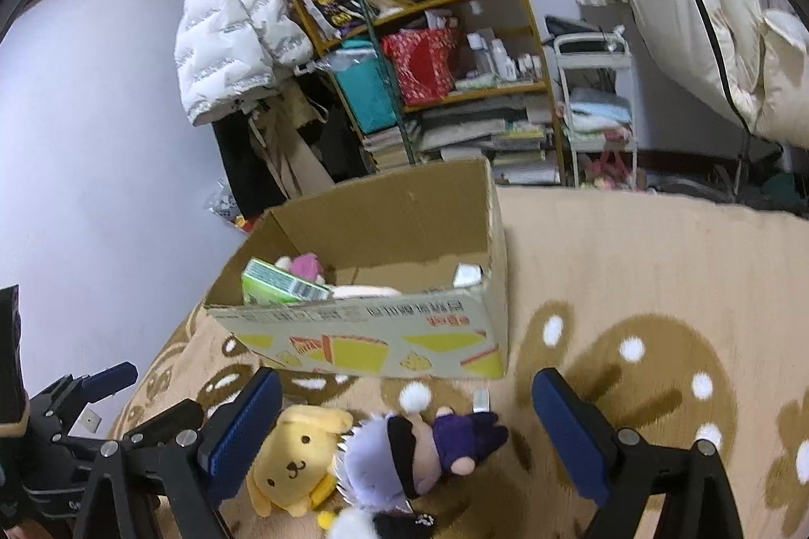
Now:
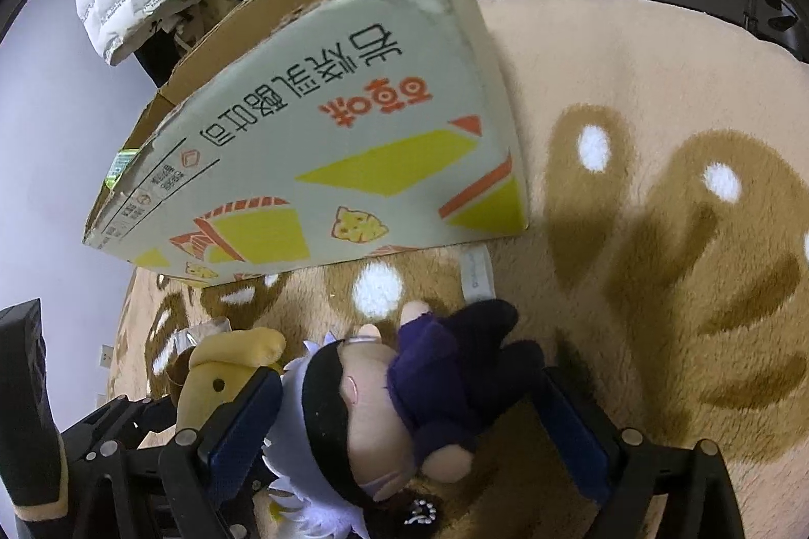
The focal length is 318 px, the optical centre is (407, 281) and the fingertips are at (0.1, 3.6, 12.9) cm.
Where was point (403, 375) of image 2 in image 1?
[444, 431]
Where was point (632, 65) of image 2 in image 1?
[598, 267]
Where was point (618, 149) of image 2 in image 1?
[566, 331]
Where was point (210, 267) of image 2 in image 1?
[301, 359]
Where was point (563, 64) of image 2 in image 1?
[551, 266]
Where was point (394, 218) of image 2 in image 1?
[437, 362]
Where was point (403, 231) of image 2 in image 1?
[439, 369]
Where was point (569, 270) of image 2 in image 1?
[524, 398]
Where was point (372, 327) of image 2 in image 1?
[413, 416]
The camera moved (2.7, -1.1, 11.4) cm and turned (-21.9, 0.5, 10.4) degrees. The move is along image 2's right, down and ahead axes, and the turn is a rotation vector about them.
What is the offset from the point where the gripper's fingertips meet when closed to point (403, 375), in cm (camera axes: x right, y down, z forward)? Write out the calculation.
In image 1: (444, 431)
Lens distortion: too large to triangulate
Depth ≈ 9.1 cm
Right of the camera = (x - centre x) × depth / focal length = (403 - 407) × 9.1 / 318 = -0.1 cm
Down from the camera = (y - centre y) × depth / focal length = (375 - 281) × 9.1 / 318 = 2.7 cm
From the fingertips = (right, down, depth) - fingertips = (-0.1, 2.7, 9.1) - (0.1, 3.6, 12.9) = (-0.2, -0.9, -3.8) cm
If I closed now, would that point be between the fingertips? no
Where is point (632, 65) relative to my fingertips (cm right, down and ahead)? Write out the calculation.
In image 1: (598, 267)
Lens distortion: too large to triangulate
Depth ≈ 12.3 cm
Right of the camera ≈ 13.8 cm
Down from the camera ≈ -13.3 cm
From the fingertips = (right, down, depth) - fingertips = (13.8, -13.3, 12.3) - (0.1, 3.6, 12.9) = (13.7, -16.9, -0.6) cm
If I closed now, would that point be between the fingertips? no
